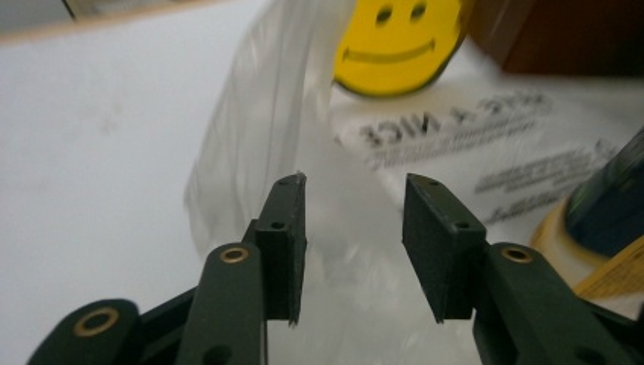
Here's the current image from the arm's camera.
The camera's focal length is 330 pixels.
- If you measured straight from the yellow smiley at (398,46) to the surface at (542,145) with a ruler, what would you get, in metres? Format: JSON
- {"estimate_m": 0.112}
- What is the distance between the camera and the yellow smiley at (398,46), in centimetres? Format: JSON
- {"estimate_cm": 22.4}
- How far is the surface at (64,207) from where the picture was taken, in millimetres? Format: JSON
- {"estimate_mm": 178}
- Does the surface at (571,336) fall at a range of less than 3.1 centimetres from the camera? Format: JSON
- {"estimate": false}
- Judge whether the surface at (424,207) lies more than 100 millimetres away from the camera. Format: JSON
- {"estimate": false}
